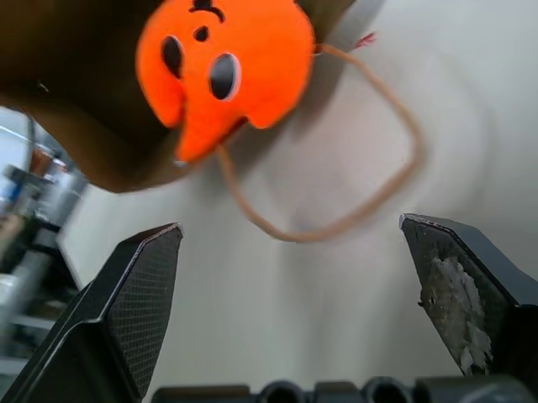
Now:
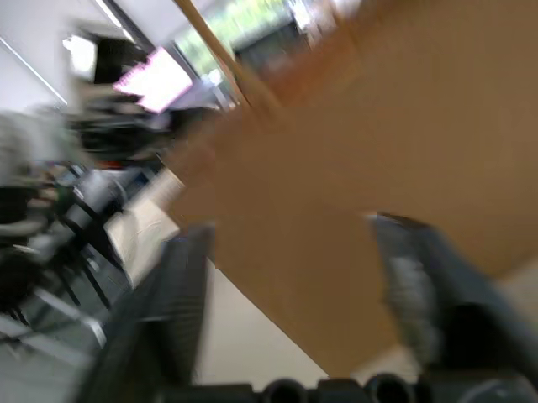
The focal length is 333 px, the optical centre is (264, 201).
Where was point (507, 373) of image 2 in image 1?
on the gripper
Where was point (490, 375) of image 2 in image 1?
on the gripper
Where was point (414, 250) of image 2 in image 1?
on the gripper
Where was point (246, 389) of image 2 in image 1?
on the gripper
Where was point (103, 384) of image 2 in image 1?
on the gripper
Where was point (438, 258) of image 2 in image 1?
on the gripper
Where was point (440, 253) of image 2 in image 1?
on the gripper
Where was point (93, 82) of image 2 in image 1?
out of view
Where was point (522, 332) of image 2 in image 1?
on the gripper
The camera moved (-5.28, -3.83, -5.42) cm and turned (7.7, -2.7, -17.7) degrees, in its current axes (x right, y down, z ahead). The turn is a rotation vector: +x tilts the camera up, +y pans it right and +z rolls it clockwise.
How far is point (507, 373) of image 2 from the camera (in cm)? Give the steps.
Match in image 1: it moves with the camera, so can't triangulate
Depth by eye ≈ 5.6 cm
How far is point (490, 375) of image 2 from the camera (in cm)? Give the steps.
Match in image 1: it moves with the camera, so can't triangulate
Depth by eye ≈ 5.5 cm
